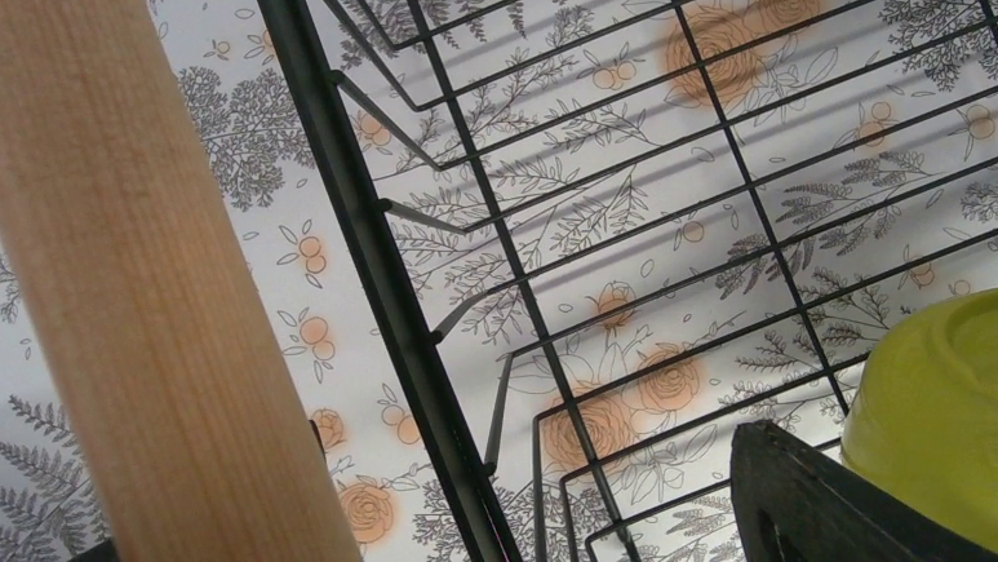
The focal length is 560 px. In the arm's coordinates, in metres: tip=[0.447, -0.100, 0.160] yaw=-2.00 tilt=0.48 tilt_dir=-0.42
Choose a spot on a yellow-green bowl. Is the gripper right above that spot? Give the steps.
Yellow-green bowl: pixel (953, 426)
Spot straight below the gripper: (529, 345)
Gap right in the image ≈ 0.121 m
Gap up in the image ≈ -0.015 m
Image right, in the arm's axes = (cos(yaw), sin(yaw)) = (cos(-2.00), sin(-2.00)) = (-0.416, -0.909)
Image up, in the arm's axes = (-sin(yaw), cos(yaw)) = (0.909, -0.416)
Move = gap right · image right + gap up · image up = 0.121 · (-0.416, -0.909) + (-0.015) · (0.909, -0.416) = (-0.064, -0.104) m
Goal = tip + move = (0.447, -0.100) + (-0.064, -0.104) = (0.383, -0.204) m
Length of the move = √((-0.064)² + (-0.104)²) = 0.122 m
Lined up (within 0.02 m)? 0.122 ≥ 0.02, so no
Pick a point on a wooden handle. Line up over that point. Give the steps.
Wooden handle: pixel (207, 468)
Spot straight below the gripper: (529, 345)
Gap right in the image ≈ -0.028 m
Gap up in the image ≈ 0.014 m (measured parallel to the ground, though from here the point appears below the landing spot)
Image right, in the arm's axes = (cos(yaw), sin(yaw)) = (cos(-2.00), sin(-2.00)) = (-0.416, -0.909)
Image up, in the arm's axes = (-sin(yaw), cos(yaw)) = (0.909, -0.416)
Move = gap right · image right + gap up · image up = -0.028 · (-0.416, -0.909) + 0.014 · (0.909, -0.416) = (0.024, 0.020) m
Goal = tip + move = (0.447, -0.100) + (0.024, 0.020) = (0.471, -0.080) m
Length of the move = √(0.024² + 0.020²) = 0.031 m
Lined up before the move (within 0.02 m)? 0.031 ≥ 0.02, so no
